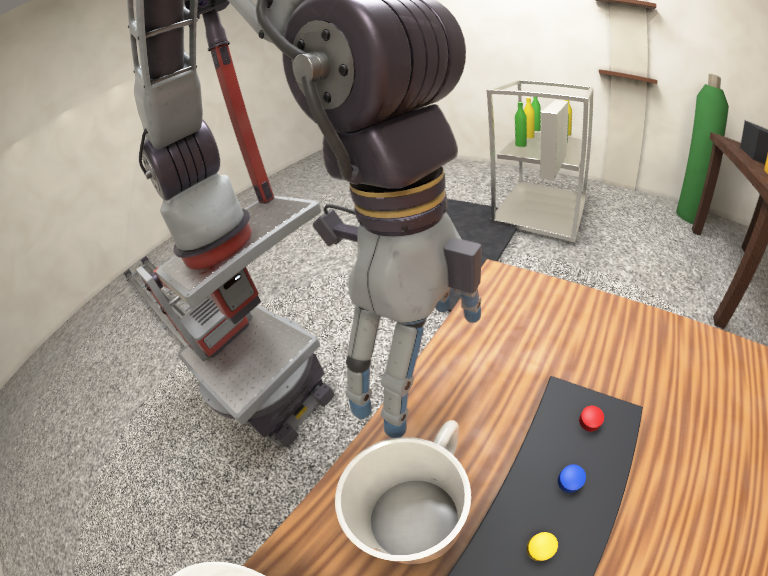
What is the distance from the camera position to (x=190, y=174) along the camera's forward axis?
0.481 m

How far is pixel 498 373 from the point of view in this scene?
1.195 ft

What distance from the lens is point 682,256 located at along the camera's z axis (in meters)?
1.467

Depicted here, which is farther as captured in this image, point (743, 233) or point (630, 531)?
point (743, 233)

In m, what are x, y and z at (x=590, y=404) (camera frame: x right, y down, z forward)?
(0.220, 0.124, 0.290)

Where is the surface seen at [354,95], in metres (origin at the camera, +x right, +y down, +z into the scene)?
(-0.013, -0.085, 0.129)

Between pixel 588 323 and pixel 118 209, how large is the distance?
356.3 cm

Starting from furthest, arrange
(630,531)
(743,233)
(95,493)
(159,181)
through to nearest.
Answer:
(743,233) > (95,493) > (159,181) > (630,531)

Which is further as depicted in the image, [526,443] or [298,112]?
[298,112]

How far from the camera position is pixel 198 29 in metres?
2.331

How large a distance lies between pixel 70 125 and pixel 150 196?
115.3cm

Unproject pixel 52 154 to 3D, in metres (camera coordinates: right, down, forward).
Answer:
(-2.902, -1.169, 1.668)

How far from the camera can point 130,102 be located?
212.8 centimetres

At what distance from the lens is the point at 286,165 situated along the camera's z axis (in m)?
3.940

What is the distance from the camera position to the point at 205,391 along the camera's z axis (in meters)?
1.048

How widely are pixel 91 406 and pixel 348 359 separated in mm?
2115

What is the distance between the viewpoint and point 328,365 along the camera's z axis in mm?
1378

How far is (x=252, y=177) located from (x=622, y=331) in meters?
0.793

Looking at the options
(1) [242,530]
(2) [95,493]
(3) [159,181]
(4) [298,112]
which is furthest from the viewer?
(4) [298,112]

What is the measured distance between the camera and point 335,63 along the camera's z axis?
0.122 metres

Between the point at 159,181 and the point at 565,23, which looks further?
the point at 565,23

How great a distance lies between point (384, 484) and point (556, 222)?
79.20 inches

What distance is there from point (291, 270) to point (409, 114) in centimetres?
193.7
